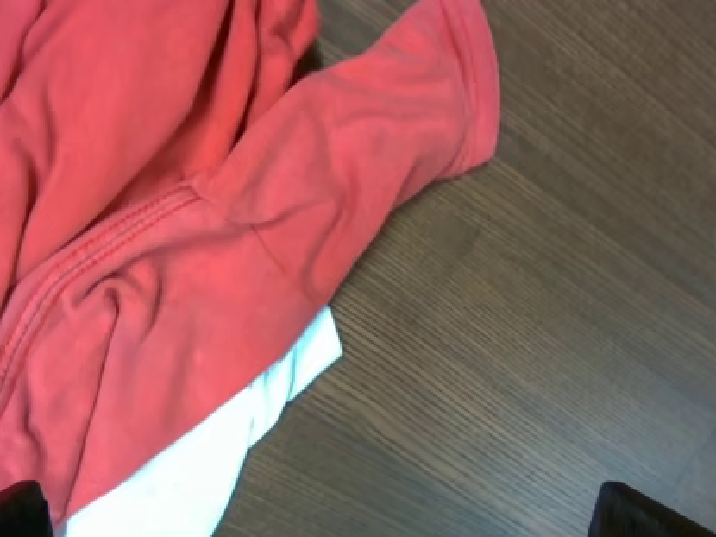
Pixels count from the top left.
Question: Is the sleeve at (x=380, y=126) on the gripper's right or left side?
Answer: Right

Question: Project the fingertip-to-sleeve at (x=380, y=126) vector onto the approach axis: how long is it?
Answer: About 14.3 centimeters

